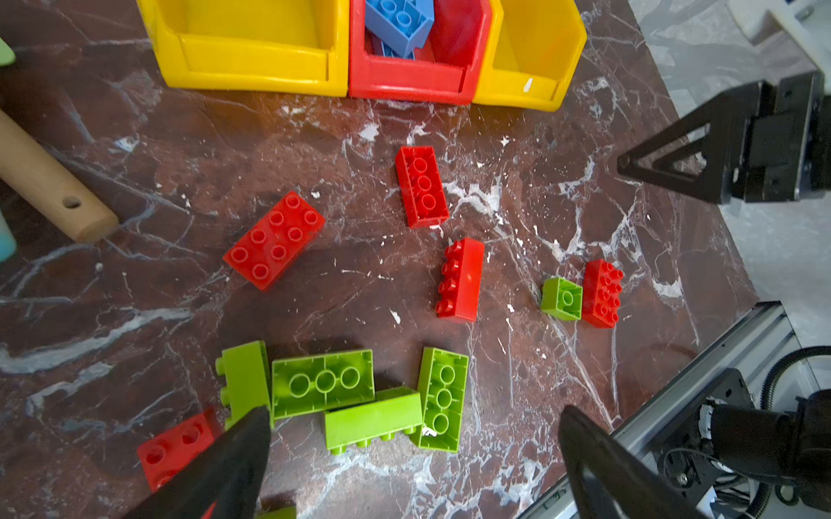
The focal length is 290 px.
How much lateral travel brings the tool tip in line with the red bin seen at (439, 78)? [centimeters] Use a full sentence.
Centering the tool tip on the red bin seen at (439, 78) calls for a sideways translation of 2.7 cm right.

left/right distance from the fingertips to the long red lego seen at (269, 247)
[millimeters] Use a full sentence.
Compared with the fingertips, the long red lego seen at (269, 247) sits off to the side by 96 mm left.

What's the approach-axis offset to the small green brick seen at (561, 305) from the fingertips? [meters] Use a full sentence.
Moving straight along its axis, the tool tip reaches the level of the small green brick seen at (561, 305) after 0.173 m.

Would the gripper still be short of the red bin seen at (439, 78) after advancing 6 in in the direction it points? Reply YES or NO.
YES.

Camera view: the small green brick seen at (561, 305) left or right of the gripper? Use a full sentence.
Compared with the jaws, the small green brick seen at (561, 305) is off to the right.

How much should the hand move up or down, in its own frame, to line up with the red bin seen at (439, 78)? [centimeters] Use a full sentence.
The up/down move of the end effector in its own frame that lines it up with the red bin seen at (439, 78) is 10.5 cm up.

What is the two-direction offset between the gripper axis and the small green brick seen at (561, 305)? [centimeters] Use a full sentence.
The sideways and vertical offset from the gripper's axis to the small green brick seen at (561, 305) is 14.7 cm right and 7.9 cm down.

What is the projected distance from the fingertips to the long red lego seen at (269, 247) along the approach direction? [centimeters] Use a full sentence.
The gripper's remaining advance to be level with the long red lego seen at (269, 247) is 12.1 cm.

